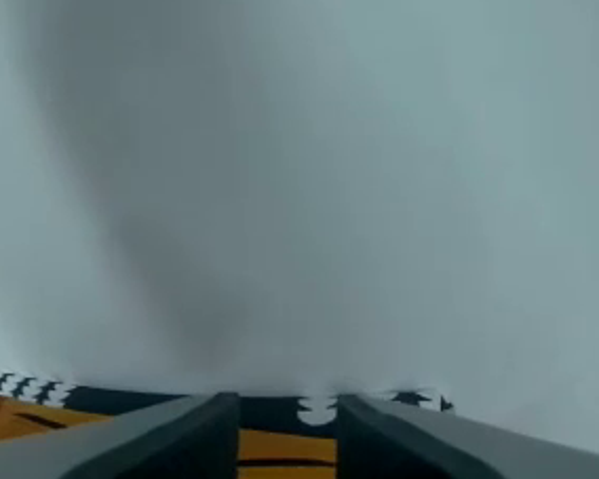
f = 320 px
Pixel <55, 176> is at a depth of 28 cm.
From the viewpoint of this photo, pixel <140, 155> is 26 cm away.
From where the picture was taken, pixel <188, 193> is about 27 cm away.
